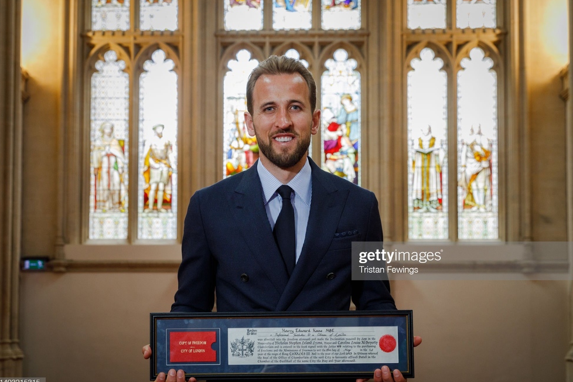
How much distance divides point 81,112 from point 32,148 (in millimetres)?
803

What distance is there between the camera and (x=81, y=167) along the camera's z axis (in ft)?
29.0

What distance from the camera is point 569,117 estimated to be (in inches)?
282

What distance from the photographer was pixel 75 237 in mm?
8606

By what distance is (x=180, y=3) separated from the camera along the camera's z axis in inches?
357

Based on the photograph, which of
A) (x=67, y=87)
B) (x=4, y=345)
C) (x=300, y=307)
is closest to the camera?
(x=300, y=307)

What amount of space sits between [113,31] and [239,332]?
8003 mm

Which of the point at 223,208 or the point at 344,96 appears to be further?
the point at 344,96

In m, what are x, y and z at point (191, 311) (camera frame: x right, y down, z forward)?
(-0.30, 0.38, 2.04)

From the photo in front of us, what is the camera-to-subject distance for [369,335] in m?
1.77

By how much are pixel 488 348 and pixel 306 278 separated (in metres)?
7.15

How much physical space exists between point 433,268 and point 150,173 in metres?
4.05

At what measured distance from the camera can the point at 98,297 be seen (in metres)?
8.53

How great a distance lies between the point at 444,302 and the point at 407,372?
6.99 metres

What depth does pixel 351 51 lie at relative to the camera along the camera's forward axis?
29.6ft

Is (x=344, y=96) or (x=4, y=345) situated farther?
(x=344, y=96)

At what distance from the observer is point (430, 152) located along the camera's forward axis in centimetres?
890

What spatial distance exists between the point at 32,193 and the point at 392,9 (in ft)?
17.8

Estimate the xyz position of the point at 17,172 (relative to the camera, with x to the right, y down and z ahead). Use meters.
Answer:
(-3.29, -0.23, 7.97)

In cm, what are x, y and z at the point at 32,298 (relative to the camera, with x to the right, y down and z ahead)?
(-332, 141, 850)

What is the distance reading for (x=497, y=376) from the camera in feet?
27.1

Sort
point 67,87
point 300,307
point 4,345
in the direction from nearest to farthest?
1. point 300,307
2. point 4,345
3. point 67,87

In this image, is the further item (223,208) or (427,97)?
(427,97)
